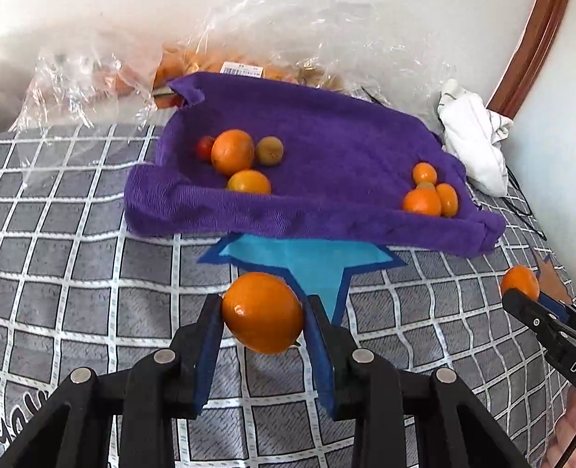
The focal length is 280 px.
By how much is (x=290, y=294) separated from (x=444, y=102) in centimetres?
53.1

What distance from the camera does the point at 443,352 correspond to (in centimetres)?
19.8

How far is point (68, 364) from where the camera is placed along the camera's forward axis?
12.3 cm

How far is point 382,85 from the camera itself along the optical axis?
0.410 meters

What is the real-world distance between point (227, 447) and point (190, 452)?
21 mm

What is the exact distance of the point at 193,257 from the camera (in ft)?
0.639

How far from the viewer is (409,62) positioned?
383mm

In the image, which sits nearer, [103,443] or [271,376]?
[103,443]

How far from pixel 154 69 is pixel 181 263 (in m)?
0.236

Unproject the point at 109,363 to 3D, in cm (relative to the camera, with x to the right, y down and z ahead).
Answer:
(-10.6, 7.9, 13.4)

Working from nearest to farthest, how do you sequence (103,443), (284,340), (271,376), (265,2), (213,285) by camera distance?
(103,443), (284,340), (271,376), (213,285), (265,2)

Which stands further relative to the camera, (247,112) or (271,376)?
(247,112)

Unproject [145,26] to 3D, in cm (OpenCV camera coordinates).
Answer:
(-21.2, -32.3, 31.1)

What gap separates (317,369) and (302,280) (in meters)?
0.126

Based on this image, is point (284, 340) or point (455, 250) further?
point (455, 250)

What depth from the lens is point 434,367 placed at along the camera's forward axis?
18.9 centimetres

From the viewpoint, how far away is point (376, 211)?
0.222 m

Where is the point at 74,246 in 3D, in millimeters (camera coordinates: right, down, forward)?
(-160, 10, 169)

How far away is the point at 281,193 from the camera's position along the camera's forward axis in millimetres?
246

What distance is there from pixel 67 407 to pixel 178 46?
42.9 cm

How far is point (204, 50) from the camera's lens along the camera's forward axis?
323mm

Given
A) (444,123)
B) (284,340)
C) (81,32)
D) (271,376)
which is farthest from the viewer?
(444,123)

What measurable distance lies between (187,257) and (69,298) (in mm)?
92
